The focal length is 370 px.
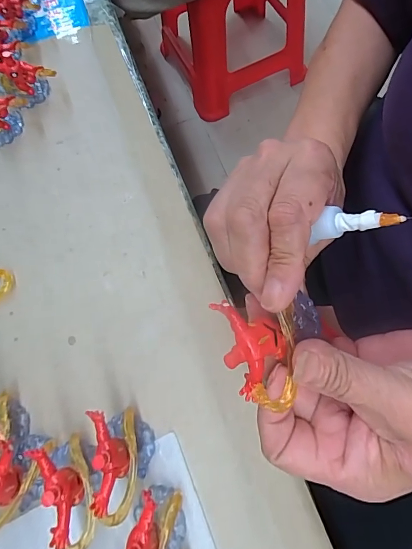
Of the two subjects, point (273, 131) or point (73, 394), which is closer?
point (73, 394)

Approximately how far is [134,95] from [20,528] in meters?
0.335

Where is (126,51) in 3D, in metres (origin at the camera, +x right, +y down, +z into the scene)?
(-0.085, -0.236, 0.353)

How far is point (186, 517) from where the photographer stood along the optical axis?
0.262m

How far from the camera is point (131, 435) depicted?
0.262 metres

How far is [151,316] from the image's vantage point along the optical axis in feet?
0.952

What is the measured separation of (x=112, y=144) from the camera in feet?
1.054

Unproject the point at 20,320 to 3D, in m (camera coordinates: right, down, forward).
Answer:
(-0.139, 0.029, 0.298)

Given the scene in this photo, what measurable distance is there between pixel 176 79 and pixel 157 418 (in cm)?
114.9

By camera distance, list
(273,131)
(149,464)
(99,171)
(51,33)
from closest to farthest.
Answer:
1. (149,464)
2. (99,171)
3. (51,33)
4. (273,131)

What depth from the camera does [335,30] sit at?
30.0 centimetres

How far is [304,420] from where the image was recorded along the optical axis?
7.99 inches

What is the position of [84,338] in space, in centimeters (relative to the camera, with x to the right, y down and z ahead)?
(-8.9, 4.1, 29.2)

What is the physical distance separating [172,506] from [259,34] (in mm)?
1432

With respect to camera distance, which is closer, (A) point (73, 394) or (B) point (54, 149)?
(A) point (73, 394)

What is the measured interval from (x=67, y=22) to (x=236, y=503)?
447mm

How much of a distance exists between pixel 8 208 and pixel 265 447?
265 mm

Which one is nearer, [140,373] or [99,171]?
[140,373]

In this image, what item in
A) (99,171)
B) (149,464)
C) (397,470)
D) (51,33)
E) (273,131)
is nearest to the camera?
(397,470)

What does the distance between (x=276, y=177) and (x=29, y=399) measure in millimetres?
232

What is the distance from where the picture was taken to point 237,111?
3.627ft

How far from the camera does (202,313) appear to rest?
28.7 centimetres

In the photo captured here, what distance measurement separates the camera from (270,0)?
3.410 ft
